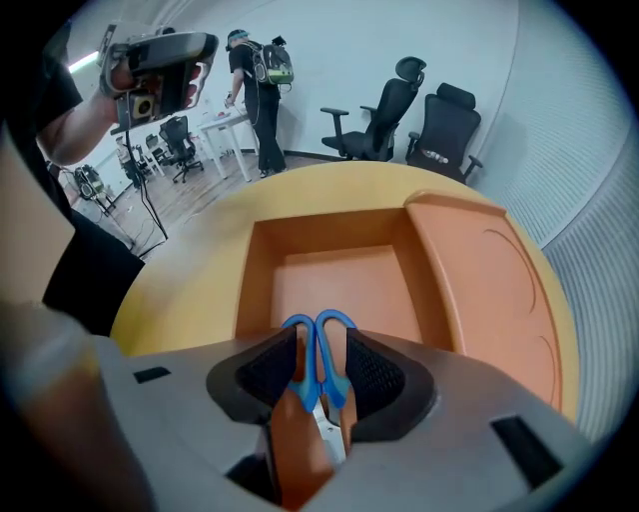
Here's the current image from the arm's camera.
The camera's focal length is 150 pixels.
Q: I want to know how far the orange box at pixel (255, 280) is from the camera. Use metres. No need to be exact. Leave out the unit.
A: 0.12
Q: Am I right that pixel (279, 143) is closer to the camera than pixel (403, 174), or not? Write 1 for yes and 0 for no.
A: 0
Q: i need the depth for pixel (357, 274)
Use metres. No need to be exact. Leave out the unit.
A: 0.15
